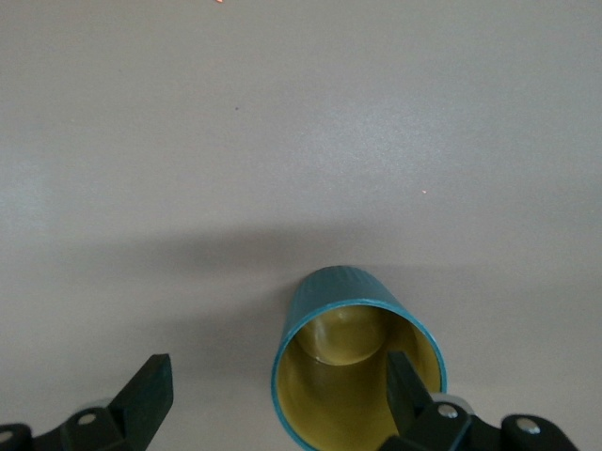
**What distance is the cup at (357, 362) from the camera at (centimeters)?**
It's about 26.2 centimeters away.

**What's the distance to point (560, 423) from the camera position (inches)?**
I'd estimate 10.5 inches.

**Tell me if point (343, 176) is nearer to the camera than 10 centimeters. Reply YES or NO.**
NO.

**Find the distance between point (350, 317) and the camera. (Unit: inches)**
The camera is 10.3 inches from point (350, 317).

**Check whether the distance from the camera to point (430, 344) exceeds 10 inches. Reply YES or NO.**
NO.

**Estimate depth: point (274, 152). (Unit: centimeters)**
25.4 centimeters, roughly.

